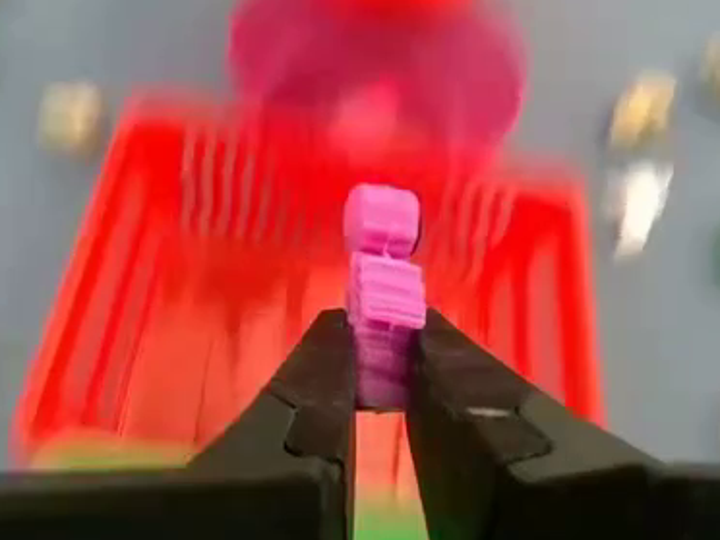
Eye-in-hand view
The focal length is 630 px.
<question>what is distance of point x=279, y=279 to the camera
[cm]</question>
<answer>It's roughly 24.3 centimeters from the lens.</answer>
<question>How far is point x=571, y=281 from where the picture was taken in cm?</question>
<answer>Roughly 20.7 centimeters.</answer>
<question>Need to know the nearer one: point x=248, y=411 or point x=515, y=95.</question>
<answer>That's point x=248, y=411.</answer>
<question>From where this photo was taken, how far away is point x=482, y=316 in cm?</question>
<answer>I'd estimate 25.0 centimeters.</answer>
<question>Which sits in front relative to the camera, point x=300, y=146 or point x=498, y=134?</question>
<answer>Point x=300, y=146, it seems.</answer>
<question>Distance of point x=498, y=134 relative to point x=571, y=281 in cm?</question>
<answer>My estimate is 8.1 centimeters.</answer>
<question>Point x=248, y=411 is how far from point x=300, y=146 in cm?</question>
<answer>It's about 15.0 centimeters.</answer>
